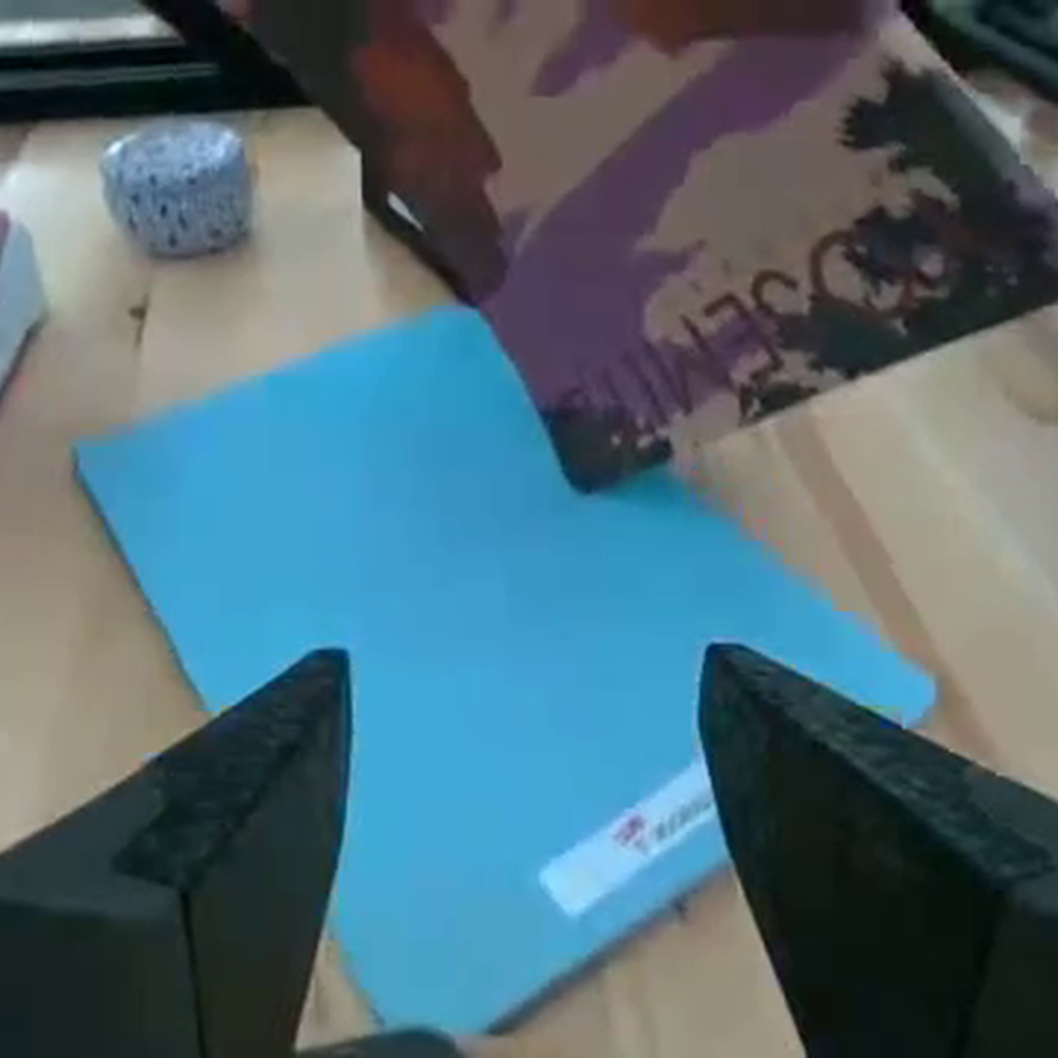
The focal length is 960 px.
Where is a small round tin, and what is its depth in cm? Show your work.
Position in the image: (174, 183)
Endpoints: (104, 188), (251, 188)
Span in pixels = 251 − 104 = 147 px
Real span ≈ 5.9 cm
Distance = focal length × real span / span in pixels = 960 × 5.9 / 147 = 38.5 cm
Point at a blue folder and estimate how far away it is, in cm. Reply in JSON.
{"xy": [456, 648], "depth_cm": 25.3}
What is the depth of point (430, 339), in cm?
36.0
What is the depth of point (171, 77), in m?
0.527
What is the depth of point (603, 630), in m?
0.256
